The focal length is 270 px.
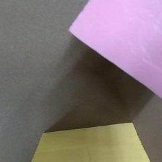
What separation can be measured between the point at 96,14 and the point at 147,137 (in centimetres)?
10.6

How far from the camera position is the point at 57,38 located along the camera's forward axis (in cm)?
17.1

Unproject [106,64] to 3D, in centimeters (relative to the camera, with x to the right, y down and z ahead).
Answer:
(1.7, -1.1, 17.3)

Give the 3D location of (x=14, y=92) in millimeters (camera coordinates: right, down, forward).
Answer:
(-42, 8, 178)

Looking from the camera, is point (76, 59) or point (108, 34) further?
point (76, 59)

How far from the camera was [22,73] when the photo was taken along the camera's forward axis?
176 millimetres

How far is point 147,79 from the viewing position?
115 mm

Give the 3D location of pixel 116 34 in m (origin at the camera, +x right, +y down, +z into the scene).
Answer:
(0.015, -0.020, 0.111)

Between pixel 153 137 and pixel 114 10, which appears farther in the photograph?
pixel 153 137

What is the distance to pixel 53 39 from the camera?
0.561 ft

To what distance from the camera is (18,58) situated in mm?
174

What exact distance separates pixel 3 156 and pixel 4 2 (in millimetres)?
100

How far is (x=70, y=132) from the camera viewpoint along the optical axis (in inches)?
7.00

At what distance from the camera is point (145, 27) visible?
0.110 m

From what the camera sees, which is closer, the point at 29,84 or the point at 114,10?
the point at 114,10

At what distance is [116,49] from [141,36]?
0.012 m

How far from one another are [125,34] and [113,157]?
0.202 ft

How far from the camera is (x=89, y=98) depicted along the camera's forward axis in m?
0.177

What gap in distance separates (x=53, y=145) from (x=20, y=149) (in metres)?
0.037

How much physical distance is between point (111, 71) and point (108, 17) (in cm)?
6.7

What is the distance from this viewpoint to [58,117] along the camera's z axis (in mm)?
181
